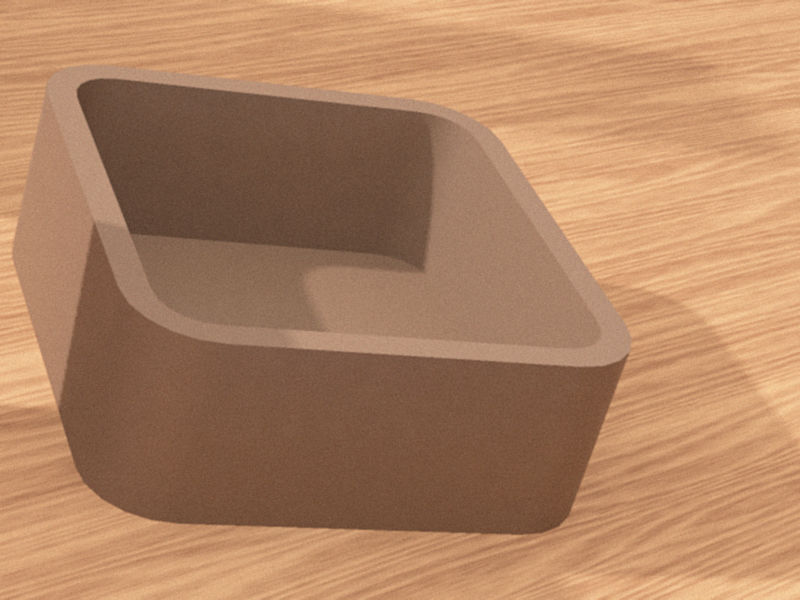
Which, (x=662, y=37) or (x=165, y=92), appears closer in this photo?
(x=165, y=92)

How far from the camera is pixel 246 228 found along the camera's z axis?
606 mm

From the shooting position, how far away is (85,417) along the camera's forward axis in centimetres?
50.1

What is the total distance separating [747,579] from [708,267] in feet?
0.52

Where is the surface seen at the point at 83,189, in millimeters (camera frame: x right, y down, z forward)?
(-71, -25, 516)

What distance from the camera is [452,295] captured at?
1.982 feet

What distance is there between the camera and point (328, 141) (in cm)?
59.9

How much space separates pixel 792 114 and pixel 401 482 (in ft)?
1.11

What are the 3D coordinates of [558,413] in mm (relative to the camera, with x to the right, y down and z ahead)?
(35, 25, 513)

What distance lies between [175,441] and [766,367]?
0.21 m

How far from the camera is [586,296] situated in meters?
0.54

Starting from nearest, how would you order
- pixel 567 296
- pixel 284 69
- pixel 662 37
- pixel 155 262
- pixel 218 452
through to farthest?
1. pixel 218 452
2. pixel 567 296
3. pixel 155 262
4. pixel 284 69
5. pixel 662 37

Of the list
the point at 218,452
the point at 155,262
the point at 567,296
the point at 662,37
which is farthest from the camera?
the point at 662,37

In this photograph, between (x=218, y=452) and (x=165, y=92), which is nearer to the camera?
(x=218, y=452)

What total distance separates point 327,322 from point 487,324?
0.04 meters

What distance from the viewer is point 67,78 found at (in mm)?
563

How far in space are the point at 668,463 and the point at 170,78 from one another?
15.8 centimetres

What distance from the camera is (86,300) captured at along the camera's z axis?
50.7 centimetres

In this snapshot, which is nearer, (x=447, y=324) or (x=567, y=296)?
(x=567, y=296)

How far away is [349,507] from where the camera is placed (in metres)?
0.51

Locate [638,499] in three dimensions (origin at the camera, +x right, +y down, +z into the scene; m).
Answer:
(0.058, 0.048, 0.557)

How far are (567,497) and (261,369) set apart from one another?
0.295ft

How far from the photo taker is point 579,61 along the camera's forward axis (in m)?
0.79
